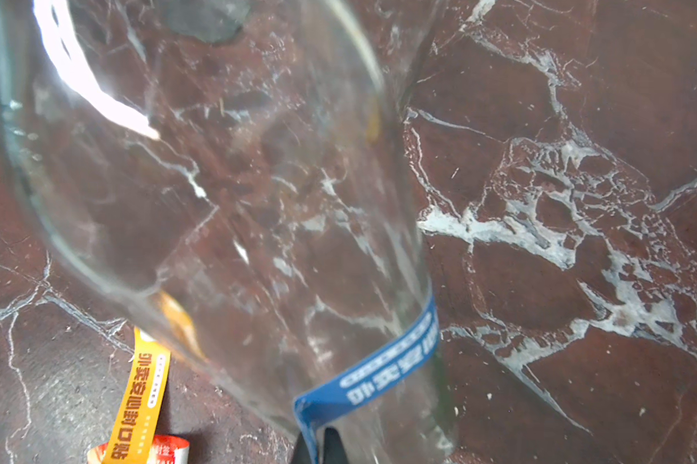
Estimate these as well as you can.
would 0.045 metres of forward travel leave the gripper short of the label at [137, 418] Yes
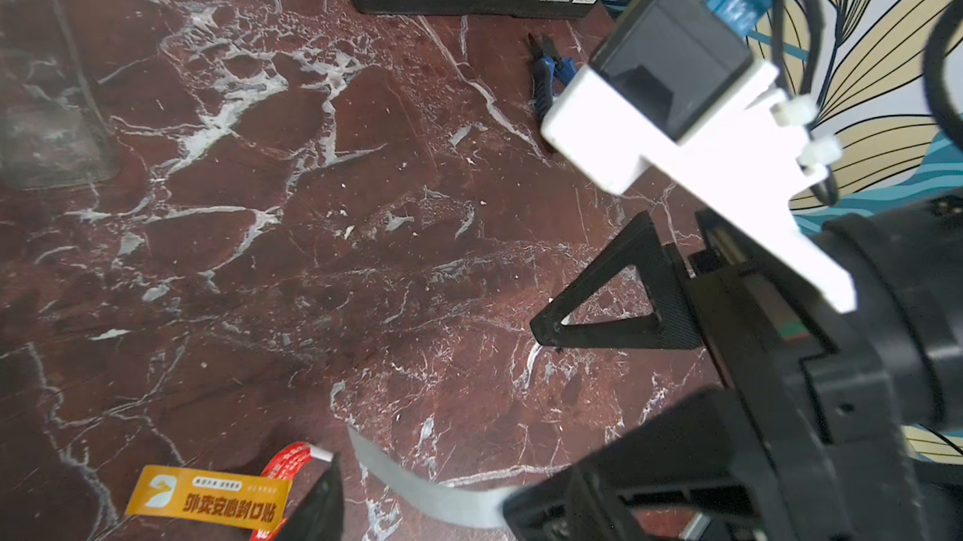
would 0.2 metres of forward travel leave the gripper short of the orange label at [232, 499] No
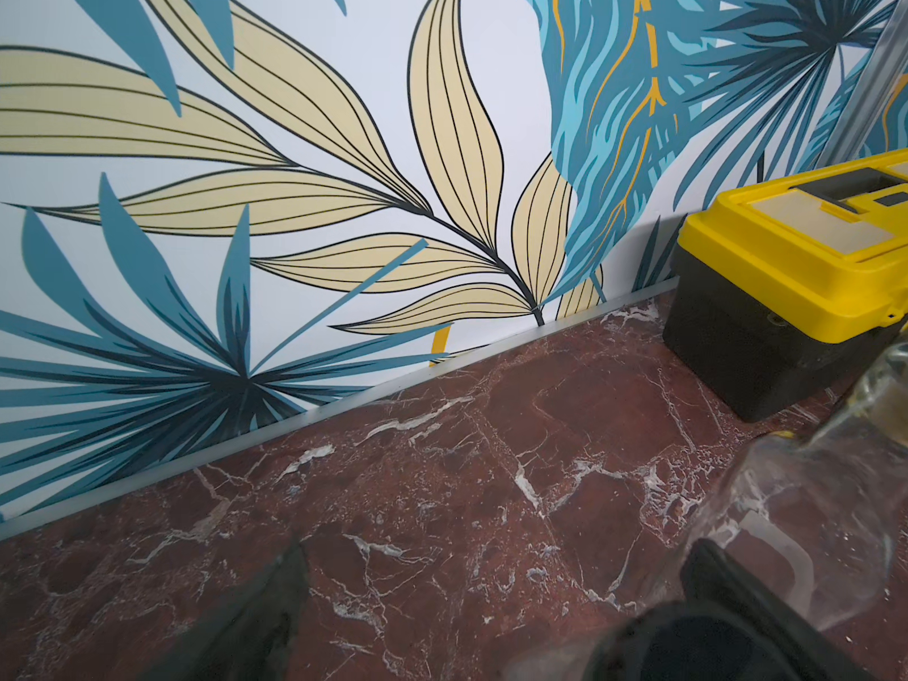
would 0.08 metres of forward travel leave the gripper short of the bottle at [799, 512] No
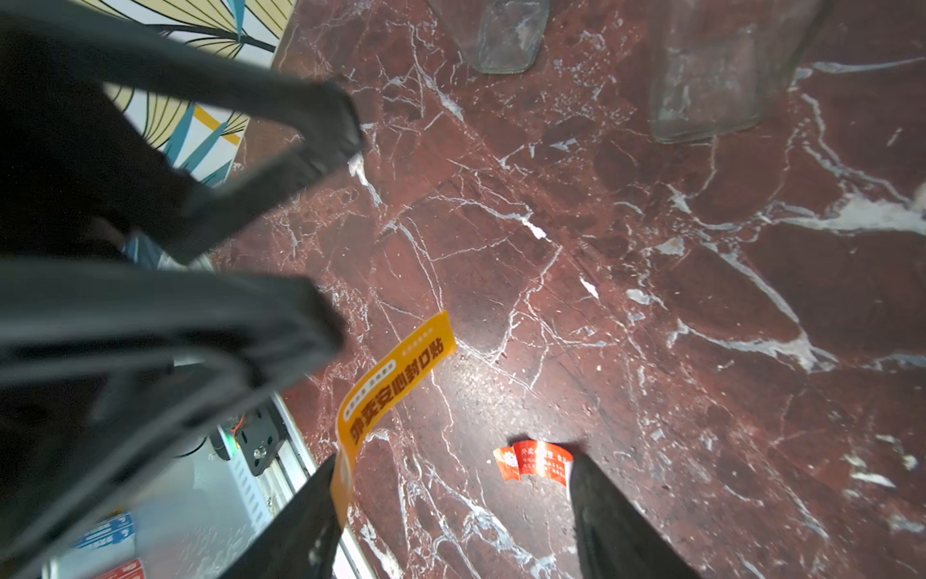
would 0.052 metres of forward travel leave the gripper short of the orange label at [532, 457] Yes
